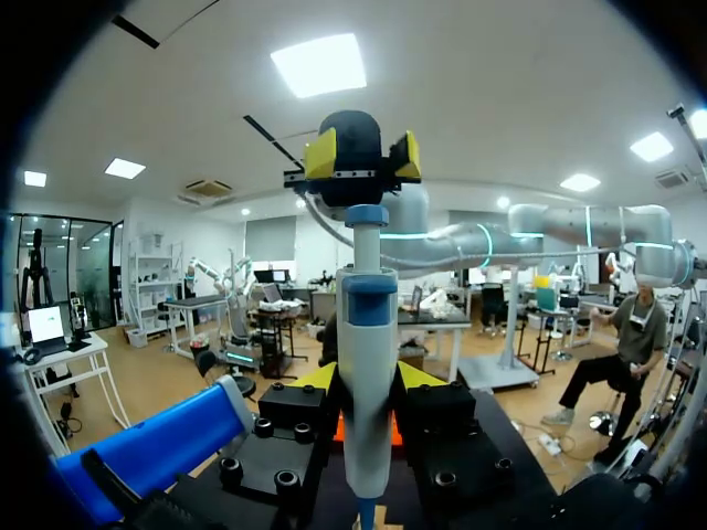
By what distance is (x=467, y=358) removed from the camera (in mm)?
2518

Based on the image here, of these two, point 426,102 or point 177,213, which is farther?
point 177,213

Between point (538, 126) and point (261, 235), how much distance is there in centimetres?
629.1

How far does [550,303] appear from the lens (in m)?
1.901

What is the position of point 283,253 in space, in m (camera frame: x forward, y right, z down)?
(5.726, -2.079, -0.595)

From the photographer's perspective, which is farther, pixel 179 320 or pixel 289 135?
pixel 179 320

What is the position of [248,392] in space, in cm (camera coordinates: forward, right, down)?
(129.0, -78.0, 77.4)

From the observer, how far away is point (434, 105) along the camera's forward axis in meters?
1.648

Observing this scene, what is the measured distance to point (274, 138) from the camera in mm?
2147

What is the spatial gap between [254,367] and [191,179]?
9.660 ft

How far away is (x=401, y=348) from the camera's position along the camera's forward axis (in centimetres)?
249.9

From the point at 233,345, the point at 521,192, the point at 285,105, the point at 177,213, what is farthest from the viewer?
the point at 177,213

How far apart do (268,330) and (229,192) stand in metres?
2.666

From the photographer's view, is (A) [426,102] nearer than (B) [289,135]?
Yes

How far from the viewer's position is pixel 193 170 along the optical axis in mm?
2420

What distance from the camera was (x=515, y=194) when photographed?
11.687 ft

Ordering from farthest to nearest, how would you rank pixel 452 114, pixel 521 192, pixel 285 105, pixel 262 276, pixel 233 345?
pixel 262 276 > pixel 521 192 > pixel 233 345 > pixel 452 114 > pixel 285 105

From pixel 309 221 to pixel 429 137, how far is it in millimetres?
3955

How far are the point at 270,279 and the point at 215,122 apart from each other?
14.364 ft

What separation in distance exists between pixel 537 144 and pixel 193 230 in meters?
6.273

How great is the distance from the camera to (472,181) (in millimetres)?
3405

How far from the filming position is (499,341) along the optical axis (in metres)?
3.252

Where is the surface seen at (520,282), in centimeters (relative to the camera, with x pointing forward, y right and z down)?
(474.9, 374.5, 13.0)
